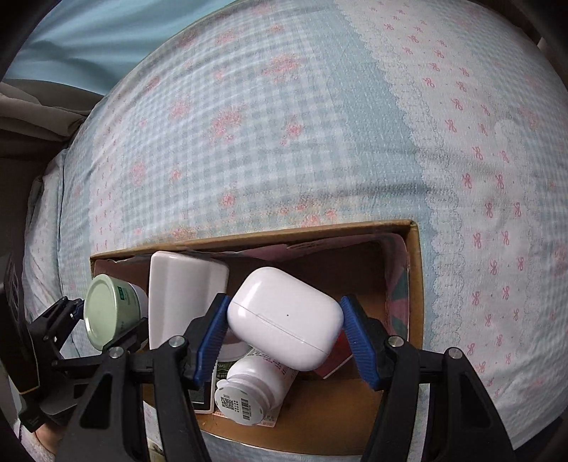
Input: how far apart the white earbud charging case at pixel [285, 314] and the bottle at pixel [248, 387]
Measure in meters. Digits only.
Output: 0.065
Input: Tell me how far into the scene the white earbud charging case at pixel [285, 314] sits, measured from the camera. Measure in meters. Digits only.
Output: 0.101
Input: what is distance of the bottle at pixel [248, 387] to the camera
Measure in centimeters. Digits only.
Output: 11.6
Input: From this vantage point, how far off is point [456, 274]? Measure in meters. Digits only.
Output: 0.160
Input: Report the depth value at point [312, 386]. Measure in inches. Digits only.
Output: 7.0
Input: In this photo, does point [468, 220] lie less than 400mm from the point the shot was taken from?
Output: yep
